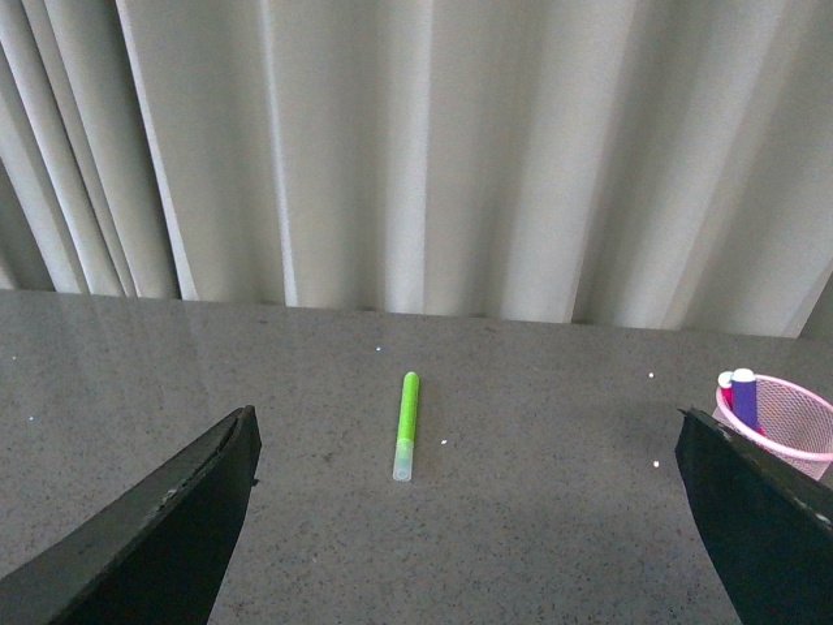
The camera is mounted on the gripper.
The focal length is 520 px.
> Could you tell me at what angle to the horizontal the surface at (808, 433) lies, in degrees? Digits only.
73
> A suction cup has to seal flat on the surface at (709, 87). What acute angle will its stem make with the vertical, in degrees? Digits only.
87
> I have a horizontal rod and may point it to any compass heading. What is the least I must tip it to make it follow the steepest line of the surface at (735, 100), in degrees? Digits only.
84
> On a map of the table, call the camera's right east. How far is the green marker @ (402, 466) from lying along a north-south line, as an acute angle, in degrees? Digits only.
1
